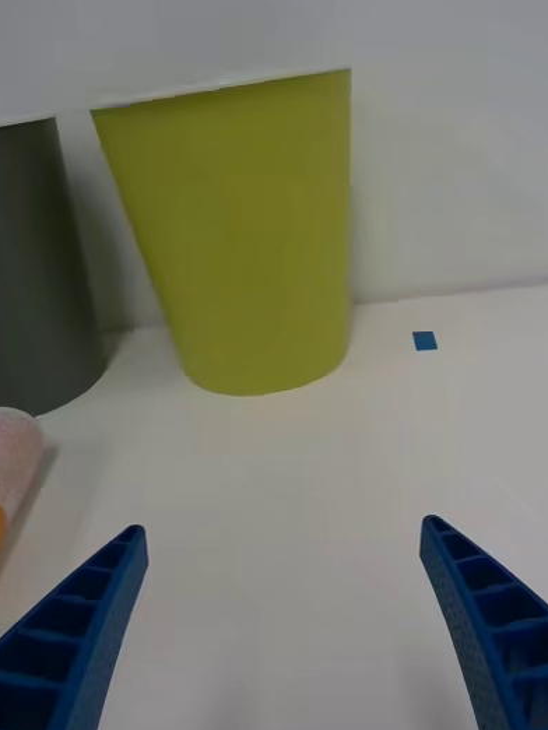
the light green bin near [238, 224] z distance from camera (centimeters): 38.0
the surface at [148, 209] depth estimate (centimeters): 38.9
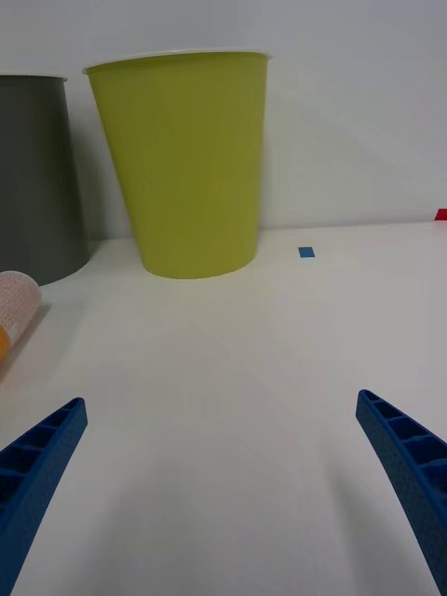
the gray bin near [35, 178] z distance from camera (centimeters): 40.5
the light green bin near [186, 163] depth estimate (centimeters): 37.1
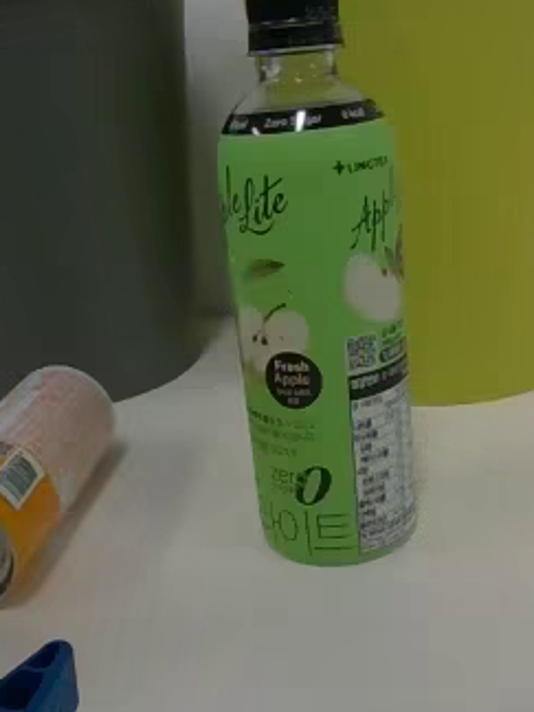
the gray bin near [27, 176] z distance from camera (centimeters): 45.8
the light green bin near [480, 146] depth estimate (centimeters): 40.7
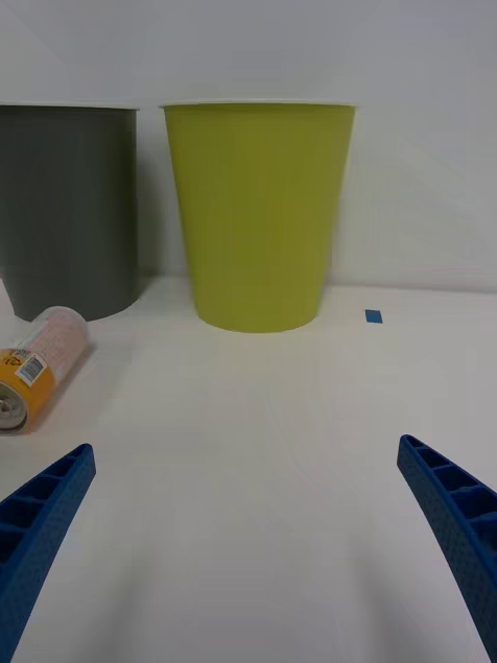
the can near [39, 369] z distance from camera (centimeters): 31.9
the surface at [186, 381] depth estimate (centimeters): 37.6
